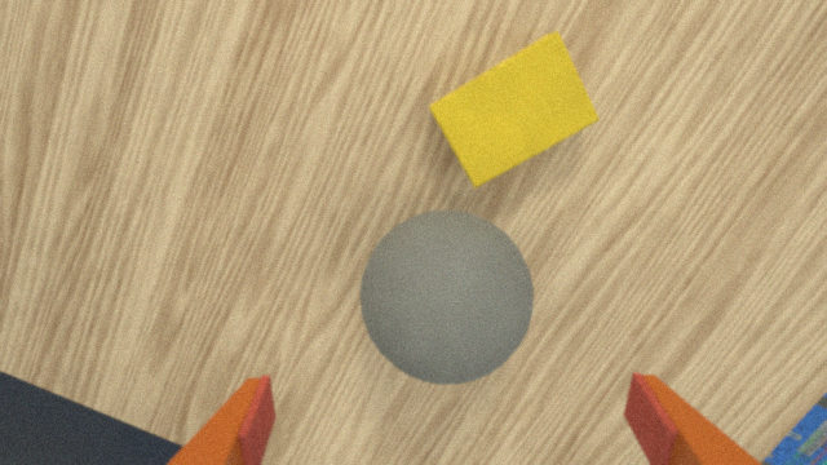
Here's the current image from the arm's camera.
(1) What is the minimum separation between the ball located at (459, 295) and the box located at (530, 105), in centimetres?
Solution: 1.0
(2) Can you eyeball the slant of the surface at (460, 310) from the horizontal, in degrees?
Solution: 21
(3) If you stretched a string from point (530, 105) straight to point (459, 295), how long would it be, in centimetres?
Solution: 7.6
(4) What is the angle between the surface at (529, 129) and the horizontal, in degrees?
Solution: 0
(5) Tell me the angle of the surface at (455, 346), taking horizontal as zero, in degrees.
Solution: 9
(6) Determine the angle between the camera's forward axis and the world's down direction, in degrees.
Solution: 18
